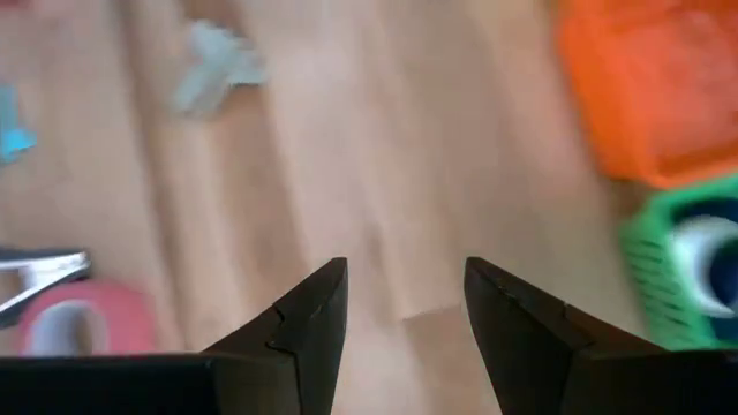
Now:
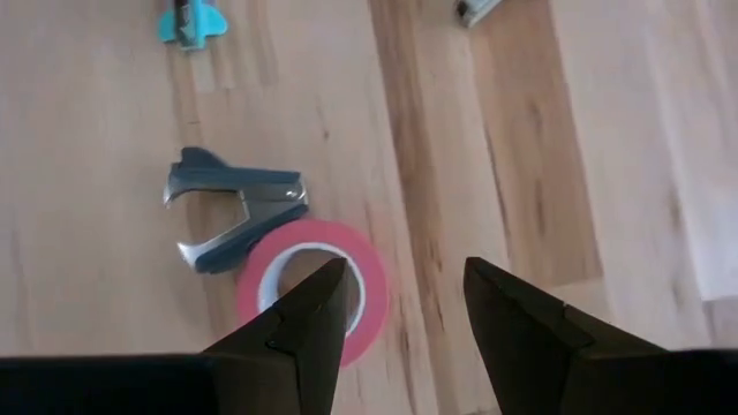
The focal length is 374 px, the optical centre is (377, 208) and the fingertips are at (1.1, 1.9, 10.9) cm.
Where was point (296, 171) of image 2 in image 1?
[82, 245]
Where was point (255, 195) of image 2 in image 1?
[35, 269]
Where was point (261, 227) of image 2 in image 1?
[37, 294]
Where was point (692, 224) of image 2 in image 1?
[393, 259]
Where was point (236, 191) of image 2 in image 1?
[19, 269]
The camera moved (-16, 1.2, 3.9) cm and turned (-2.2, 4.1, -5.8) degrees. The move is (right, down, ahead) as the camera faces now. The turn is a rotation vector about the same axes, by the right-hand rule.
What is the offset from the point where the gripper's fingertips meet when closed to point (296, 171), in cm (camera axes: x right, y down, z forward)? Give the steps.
Same point in image 1: (82, 245)
Lens distortion: small
Corrected for the turn = (82, 245) rotated by (2.2, -4.1, 5.8) degrees = (35, 199)
Shift in x = 35 - 296 = -261 px
Pixels from centre = 35 - 377 = -342 px
Depth = (focal length × move right - pixels from centre × move ahead) / shift = (374 × (-16) - (-342) × 3.9) / (-261) = (-5984 - (-1333.8)) / (-261) = -4650.2 / (-261) = 17.8 cm
Right of the camera = (x - centre x) × depth / focal length = (296 - 377) × 17.8 / 374 = -3.9 cm
Down from the camera = (y - centre y) × depth / focal length = (171 - 208) × 17.8 / 374 = -1.8 cm
From the fingertips = (right, down, depth) - fingertips = (-3.9, -1.8, 17.8) - (1.1, 1.9, 10.9) = (-5.0, -3.7, 6.9) cm
Would the fingertips close on that exact spot? no
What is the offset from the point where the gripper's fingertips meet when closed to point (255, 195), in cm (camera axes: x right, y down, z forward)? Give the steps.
Same point in image 1: (35, 269)
Lens distortion: small
Corrected for the turn = (35, 269) rotated by (2.2, -4.1, 5.8) degrees = (-20, 220)
Shift in x = -20 - 255 = -275 px
Pixels from centre = -20 - 377 = -397 px
Depth = (focal length × move right - pixels from centre × move ahead) / shift = (374 × (-16) - (-397) × 3.9) / (-275) = (-5984 - (-1548.3)) / (-275) = -4435.7 / (-275) = 16.1 cm
Right of the camera = (x - centre x) × depth / focal length = (255 - 377) × 16.1 / 374 = -5.3 cm
Down from the camera = (y - centre y) × depth / focal length = (195 - 208) × 16.1 / 374 = -0.6 cm
From the fingertips = (right, down, depth) - fingertips = (-5.3, -0.6, 16.1) - (1.1, 1.9, 10.9) = (-6.4, -2.5, 5.2) cm
Would the fingertips close on that exact spot? no
